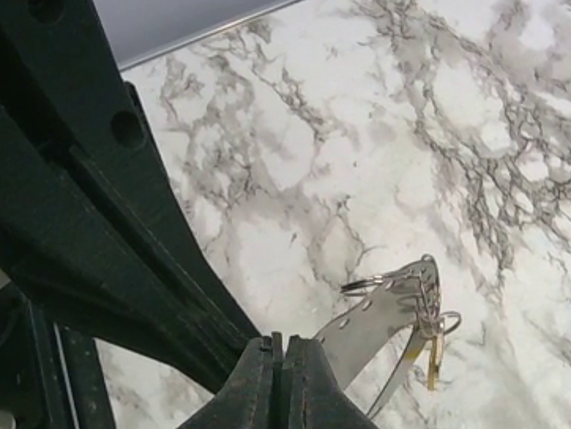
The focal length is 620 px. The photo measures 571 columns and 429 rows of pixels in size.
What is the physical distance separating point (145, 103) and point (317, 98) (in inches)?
6.47

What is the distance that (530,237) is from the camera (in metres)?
0.442

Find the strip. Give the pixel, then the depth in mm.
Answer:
(376, 320), 195 mm

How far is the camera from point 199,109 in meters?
0.581

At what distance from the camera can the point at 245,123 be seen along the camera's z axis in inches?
22.03

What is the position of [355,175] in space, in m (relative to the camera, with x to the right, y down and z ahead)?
(0.057, -0.031, 0.504)

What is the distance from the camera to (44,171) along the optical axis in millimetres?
144

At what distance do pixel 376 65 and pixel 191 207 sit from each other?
0.698ft

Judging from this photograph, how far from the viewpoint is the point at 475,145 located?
498 mm

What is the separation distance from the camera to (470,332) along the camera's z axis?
40.8 cm

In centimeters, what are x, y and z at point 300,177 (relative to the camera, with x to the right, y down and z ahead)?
(1.3, -3.0, 51.3)

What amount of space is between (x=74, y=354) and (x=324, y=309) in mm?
189

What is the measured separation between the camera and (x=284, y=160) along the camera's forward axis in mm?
527

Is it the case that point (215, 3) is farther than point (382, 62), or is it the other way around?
point (215, 3)

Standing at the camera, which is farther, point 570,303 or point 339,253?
point 339,253

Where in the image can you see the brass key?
[434, 357]

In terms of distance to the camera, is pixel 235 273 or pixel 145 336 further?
pixel 235 273

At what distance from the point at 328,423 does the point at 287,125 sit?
47.4cm

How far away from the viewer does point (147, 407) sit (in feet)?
1.380
